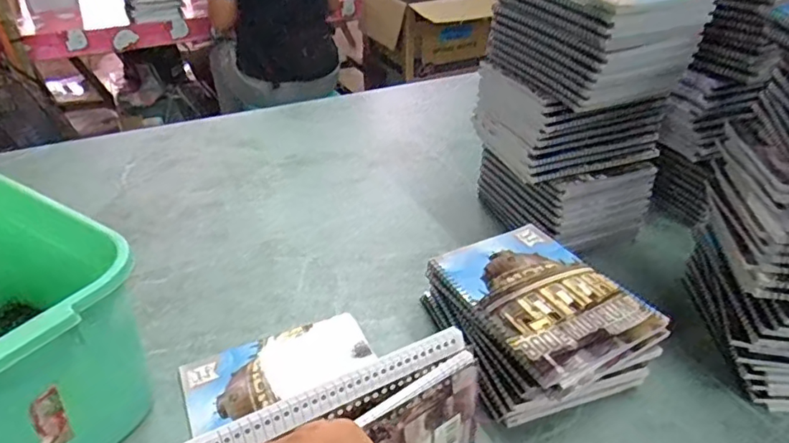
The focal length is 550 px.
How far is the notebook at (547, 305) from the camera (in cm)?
55.4
